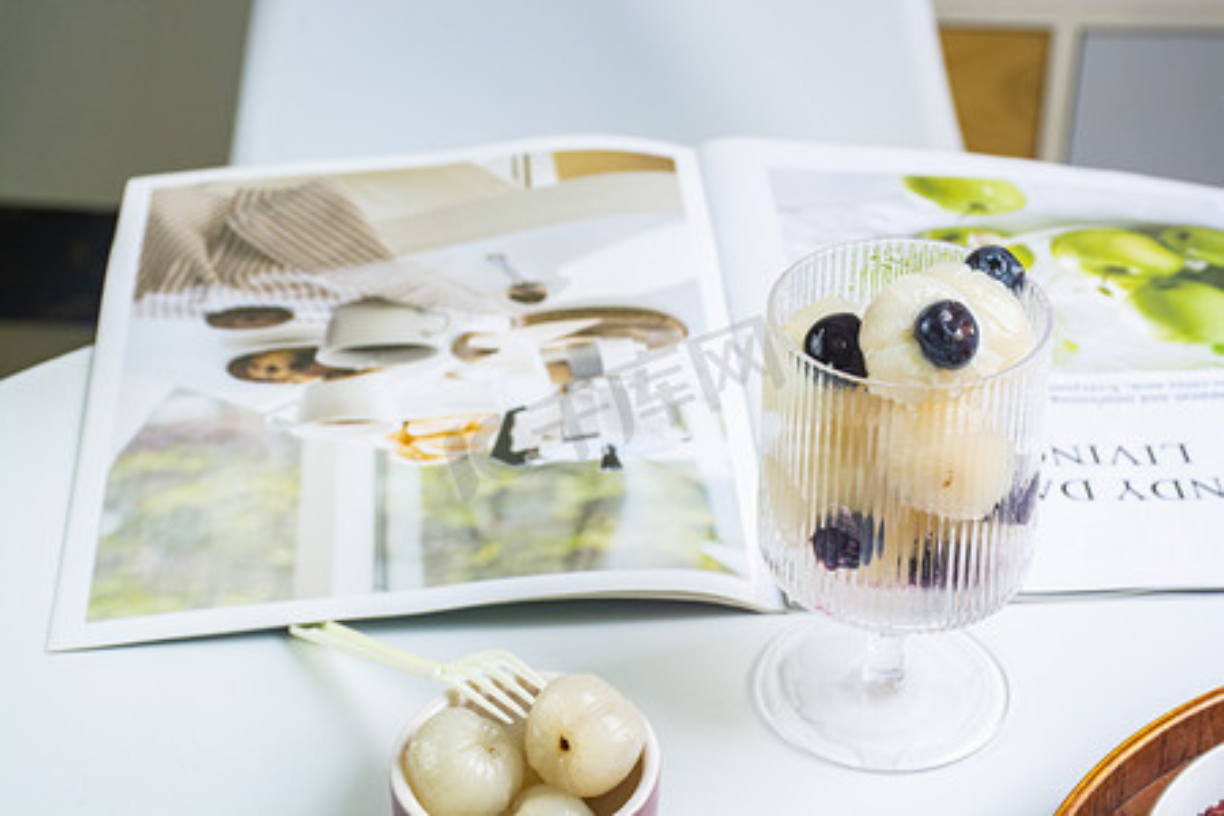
I'm curious how long the lychee dessert in glass at <898, 490> is. Measure in cm. A rough figure will do.
roughly 14 centimeters
I'm curious how long the glass base at <877, 700> is. Measure in cm. A rough figure will do.
roughly 7 centimeters
Tell me the width of the lychee dessert in glass at <898, 490> in the real world. Measure in cm. A rough figure will do.
roughly 7 centimeters
how wide the white lychee ball at <583, 735> is? Measure in cm. A rough figure will do.
roughly 3 centimeters
Compute the depth of the white fork at <461, 675> in camera coordinates. Measure in cm. A rough figure will do.
roughly 59 centimeters
Estimate depth: the glass base at <877, 700>. Measure in cm. A rough figure will do.
roughly 64 centimeters
